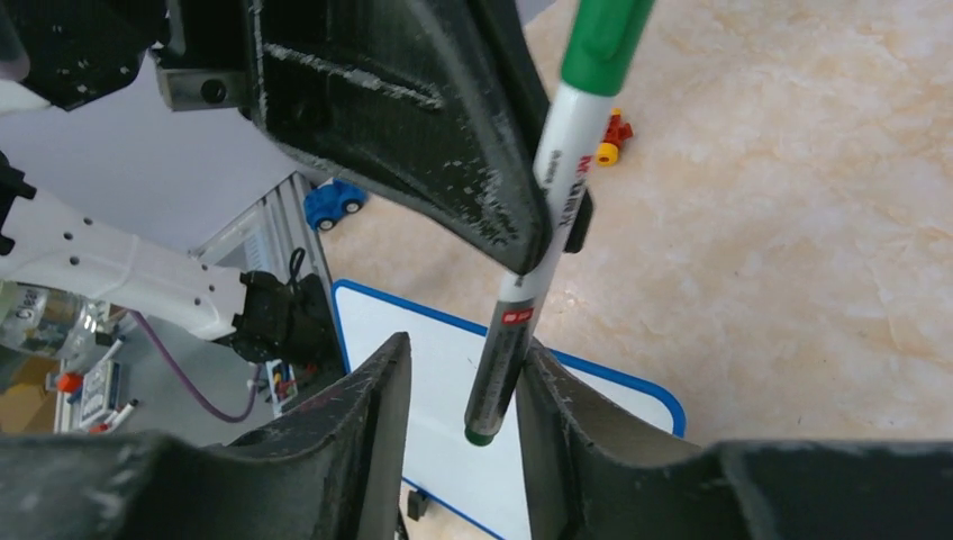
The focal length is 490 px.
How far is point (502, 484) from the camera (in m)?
0.381
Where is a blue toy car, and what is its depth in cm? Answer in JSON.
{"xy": [335, 199], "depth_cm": 67.5}
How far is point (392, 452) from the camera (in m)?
0.107
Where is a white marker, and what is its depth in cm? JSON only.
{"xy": [570, 109], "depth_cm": 7.8}
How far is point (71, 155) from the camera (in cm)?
62.7
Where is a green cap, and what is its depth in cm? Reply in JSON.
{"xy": [597, 47], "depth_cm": 7.1}
